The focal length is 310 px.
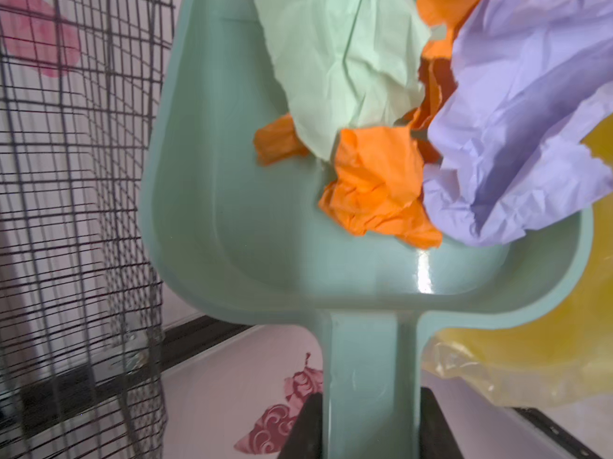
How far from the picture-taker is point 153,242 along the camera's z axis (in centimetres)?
9.8

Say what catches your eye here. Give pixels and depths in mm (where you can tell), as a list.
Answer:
- dustpan [221, 217]: 135 mm
- black wire basket [31, 208]
- paper scraps [519, 125]: 111 mm

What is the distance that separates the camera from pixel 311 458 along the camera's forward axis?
0.071 m

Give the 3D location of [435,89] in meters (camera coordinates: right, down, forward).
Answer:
(0.054, -0.054, 0.123)

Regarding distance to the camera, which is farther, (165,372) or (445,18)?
(165,372)

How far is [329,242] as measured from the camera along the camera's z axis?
12.7 centimetres

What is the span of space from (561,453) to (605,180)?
455 millimetres

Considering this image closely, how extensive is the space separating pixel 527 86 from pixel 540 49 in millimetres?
12

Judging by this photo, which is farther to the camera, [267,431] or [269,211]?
[267,431]

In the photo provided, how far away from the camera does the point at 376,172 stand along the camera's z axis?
0.122m

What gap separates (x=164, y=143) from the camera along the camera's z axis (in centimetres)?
10.8

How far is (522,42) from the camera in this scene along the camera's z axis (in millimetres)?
101

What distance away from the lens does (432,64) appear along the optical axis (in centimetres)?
12.1

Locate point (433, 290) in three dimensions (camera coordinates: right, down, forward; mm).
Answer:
(50, 22, 115)

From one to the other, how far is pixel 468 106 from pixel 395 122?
29 mm

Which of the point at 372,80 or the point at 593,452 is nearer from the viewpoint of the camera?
the point at 372,80

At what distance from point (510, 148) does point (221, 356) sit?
39.0cm

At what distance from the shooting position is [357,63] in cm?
13.0
